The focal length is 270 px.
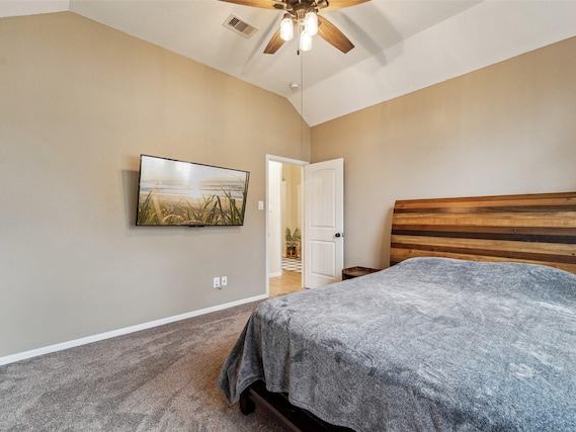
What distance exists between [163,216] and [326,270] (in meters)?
2.41

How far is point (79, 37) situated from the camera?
265 cm

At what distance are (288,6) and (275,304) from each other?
2.04m

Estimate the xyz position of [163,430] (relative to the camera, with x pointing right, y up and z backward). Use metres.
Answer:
(-0.70, -1.21, -1.57)

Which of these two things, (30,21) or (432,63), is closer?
(30,21)

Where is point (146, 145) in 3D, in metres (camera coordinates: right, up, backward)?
(-1.52, 0.76, -3.00)

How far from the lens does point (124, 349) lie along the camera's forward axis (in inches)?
99.7

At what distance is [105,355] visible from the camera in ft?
7.97

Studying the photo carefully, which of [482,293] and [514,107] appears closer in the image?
[482,293]

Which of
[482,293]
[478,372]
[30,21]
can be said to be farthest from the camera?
[30,21]

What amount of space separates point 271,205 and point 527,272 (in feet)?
13.9

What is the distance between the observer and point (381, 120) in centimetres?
360

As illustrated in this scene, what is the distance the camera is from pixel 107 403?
5.95ft

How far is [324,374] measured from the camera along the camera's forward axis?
121 centimetres

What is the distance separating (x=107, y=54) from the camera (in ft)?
9.16

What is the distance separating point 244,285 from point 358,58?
326 cm

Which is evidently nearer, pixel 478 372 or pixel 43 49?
pixel 478 372

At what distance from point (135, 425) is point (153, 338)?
1.22 metres

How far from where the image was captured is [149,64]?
3038 millimetres

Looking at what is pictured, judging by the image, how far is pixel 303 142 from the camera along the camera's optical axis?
4.52 meters

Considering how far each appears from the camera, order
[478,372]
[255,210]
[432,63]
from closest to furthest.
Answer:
[478,372] < [432,63] < [255,210]

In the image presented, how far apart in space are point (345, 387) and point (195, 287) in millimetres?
2615

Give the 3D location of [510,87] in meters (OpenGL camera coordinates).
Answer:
(2.16, 1.25, -2.52)
